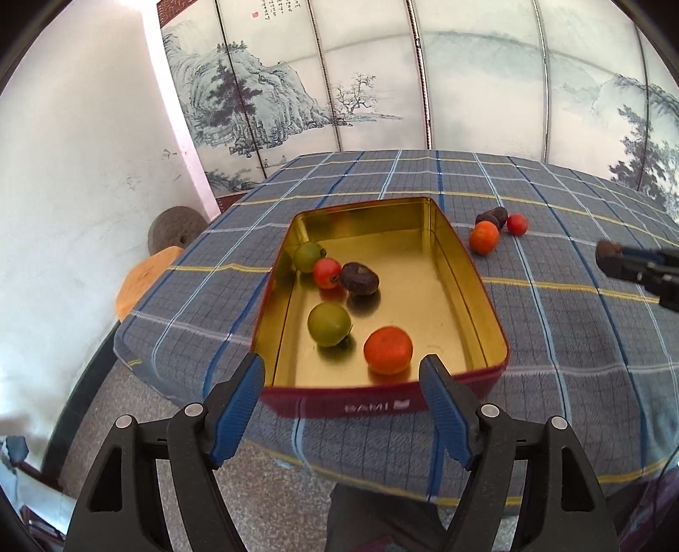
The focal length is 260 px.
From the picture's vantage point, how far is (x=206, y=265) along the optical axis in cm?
37.1

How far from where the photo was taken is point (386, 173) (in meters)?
0.523

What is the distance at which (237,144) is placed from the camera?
1.332 meters

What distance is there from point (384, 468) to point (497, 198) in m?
0.431

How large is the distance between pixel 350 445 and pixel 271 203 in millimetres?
465

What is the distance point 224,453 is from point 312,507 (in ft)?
2.504

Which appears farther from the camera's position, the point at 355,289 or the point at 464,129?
the point at 464,129

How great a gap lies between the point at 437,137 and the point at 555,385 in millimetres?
978

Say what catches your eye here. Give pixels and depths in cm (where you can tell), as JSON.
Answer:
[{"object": "table", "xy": [574, 361]}, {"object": "tin", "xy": [463, 272], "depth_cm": 22.3}]

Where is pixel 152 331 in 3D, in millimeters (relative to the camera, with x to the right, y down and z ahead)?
(-247, 71, 276)

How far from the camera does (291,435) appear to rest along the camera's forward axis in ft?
0.557

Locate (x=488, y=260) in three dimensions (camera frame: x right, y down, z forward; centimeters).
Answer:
(17.3, -2.0, 26.9)

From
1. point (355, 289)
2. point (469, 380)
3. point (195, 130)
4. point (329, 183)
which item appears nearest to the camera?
point (469, 380)

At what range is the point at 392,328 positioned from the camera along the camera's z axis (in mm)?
192

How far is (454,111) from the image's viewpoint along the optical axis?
2.527 ft

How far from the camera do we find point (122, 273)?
113.7 cm

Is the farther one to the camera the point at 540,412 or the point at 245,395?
the point at 540,412

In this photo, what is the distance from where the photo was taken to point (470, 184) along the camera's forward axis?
1.415 feet
